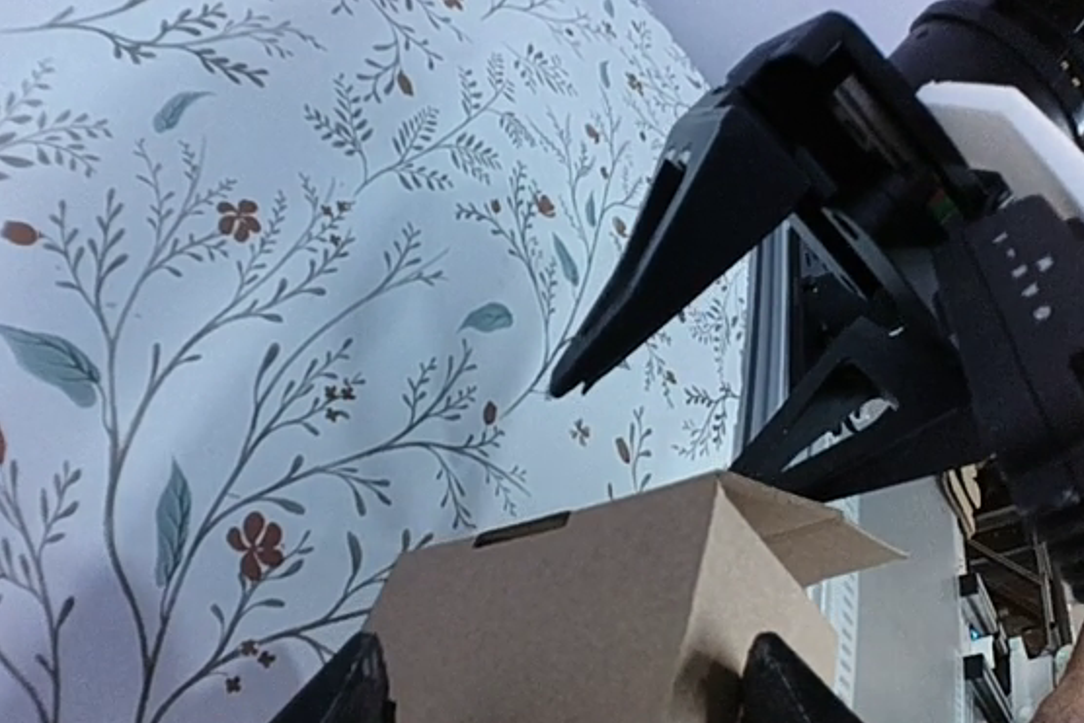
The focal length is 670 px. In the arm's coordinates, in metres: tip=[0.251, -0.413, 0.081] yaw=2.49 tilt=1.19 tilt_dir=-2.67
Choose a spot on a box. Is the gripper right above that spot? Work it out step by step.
Box: pixel (566, 649)
Where the gripper would land: (566, 673)
Gap right in the image ≈ 0.006 m
Gap up in the image ≈ 0.004 m
Image right, in the arm's axes = (cos(yaw), sin(yaw)) = (cos(2.49), sin(2.49)) = (-0.795, 0.606)
Image up, in the arm's axes = (-sin(yaw), cos(yaw)) = (-0.606, -0.795)
Move = gap right × image right + gap up × image up = 0.006 × (-0.795, 0.606) + 0.004 × (-0.606, -0.795) = (-0.007, 0.000) m
Target = tip + move = (0.251, -0.413) + (-0.007, 0.000) = (0.244, -0.413) m
Length of the move = √((-0.007)² + 0.000²) = 0.007 m
Lined up (within 0.02 m)? 0.007 < 0.02, so yes
